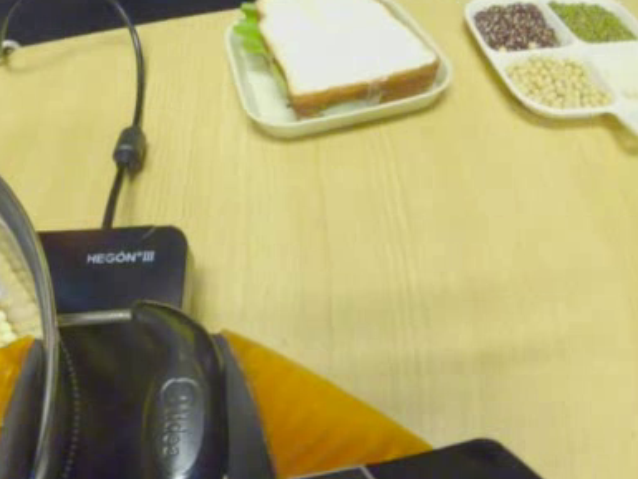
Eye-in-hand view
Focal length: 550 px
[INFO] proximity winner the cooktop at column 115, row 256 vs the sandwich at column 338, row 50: The cooktop.
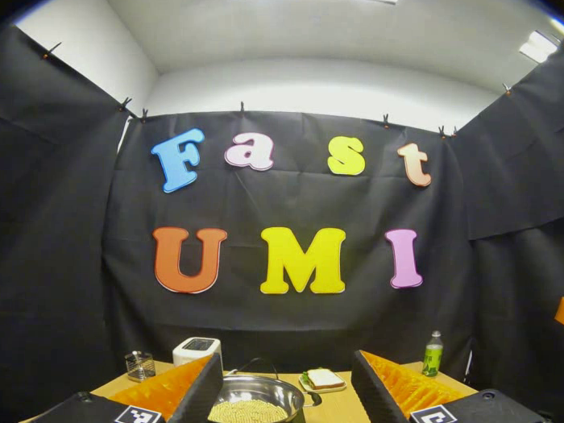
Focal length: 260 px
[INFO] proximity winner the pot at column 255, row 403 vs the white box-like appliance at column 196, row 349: The pot.
